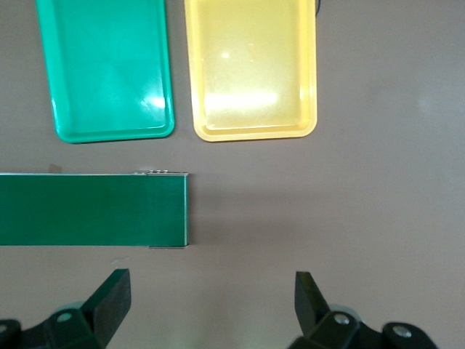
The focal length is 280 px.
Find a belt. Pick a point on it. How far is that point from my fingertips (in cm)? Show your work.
Where the fingertips would meet: pixel (215, 278), depth ≈ 16.4 cm
Belt: pixel (88, 211), depth ≈ 57.1 cm
Forward = object depth - fingertip depth = 57.1 - 16.4 = 40.7 cm
Right of the fingertips ≈ -28.7 cm
Down from the fingertips ≈ 1.3 cm
Distance = √(forward² + right² + down²) = √(40.7² + (-28.7)² + 1.3²) = 49.8 cm
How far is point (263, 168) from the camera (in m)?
0.639
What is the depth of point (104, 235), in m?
0.578
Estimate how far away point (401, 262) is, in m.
0.681
